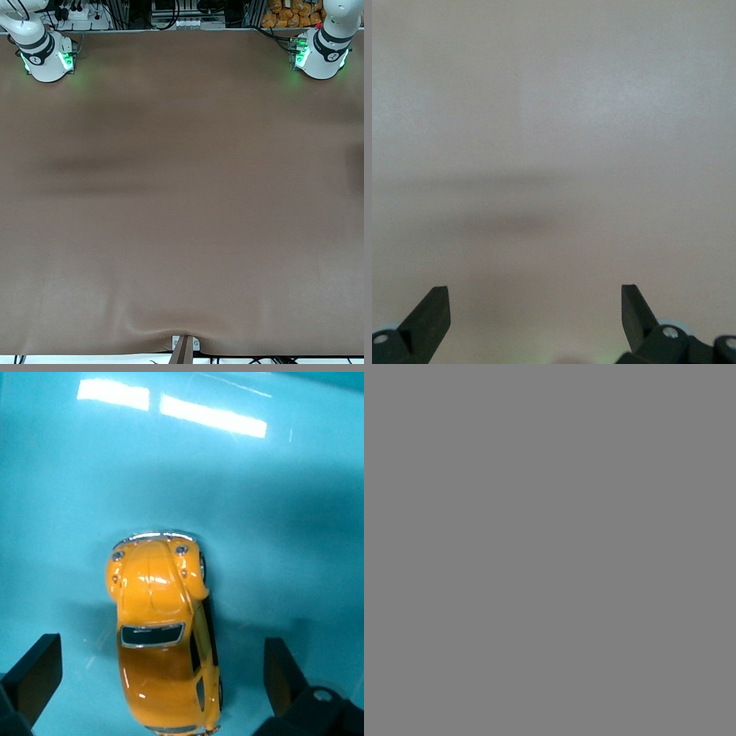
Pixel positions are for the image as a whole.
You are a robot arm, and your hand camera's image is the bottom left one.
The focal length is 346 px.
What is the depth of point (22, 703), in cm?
11.6
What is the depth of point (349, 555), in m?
0.17
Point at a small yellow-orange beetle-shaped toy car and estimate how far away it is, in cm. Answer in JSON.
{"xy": [164, 634], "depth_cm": 15.4}
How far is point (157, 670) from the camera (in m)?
0.15
